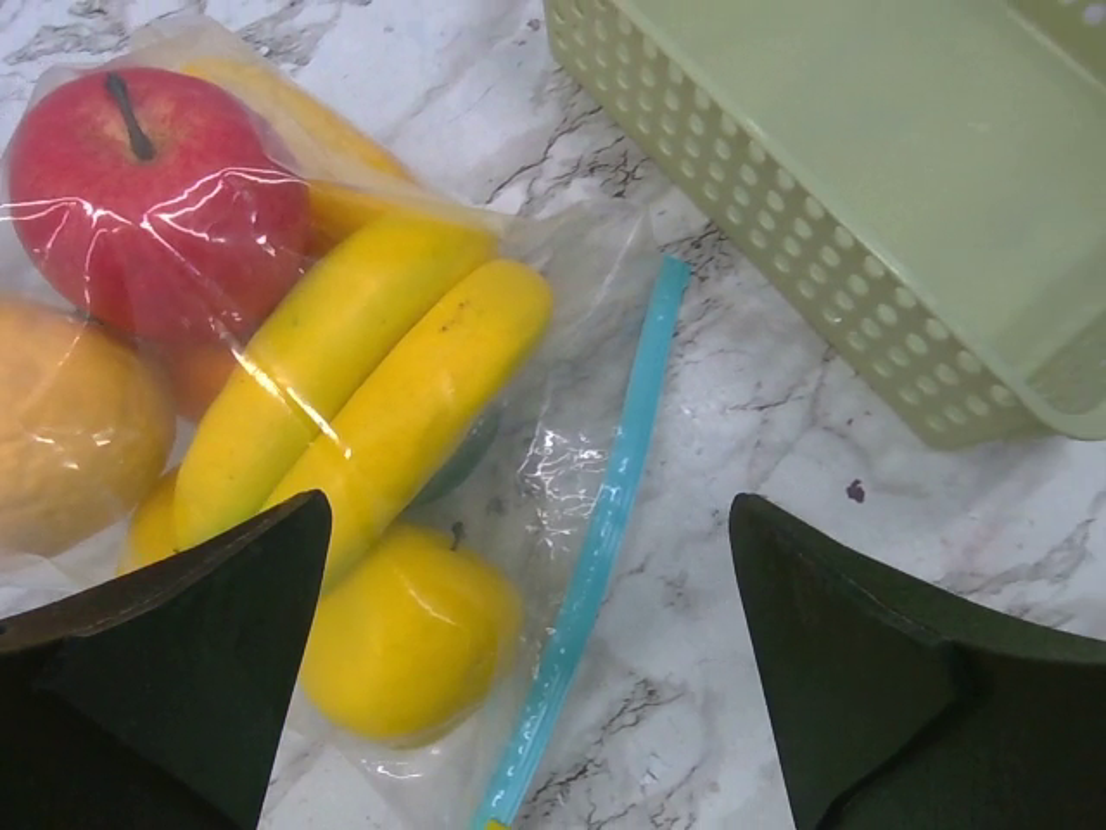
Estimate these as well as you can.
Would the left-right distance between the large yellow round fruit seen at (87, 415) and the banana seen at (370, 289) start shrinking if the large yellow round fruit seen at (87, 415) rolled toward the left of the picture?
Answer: no
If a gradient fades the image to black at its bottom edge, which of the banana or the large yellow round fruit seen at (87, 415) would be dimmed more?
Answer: the large yellow round fruit
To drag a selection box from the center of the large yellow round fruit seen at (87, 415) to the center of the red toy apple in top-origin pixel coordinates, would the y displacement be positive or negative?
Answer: negative
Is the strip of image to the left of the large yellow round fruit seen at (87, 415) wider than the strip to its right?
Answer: no
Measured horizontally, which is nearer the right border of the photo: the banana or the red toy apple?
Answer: the banana
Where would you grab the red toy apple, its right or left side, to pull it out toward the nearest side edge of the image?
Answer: left
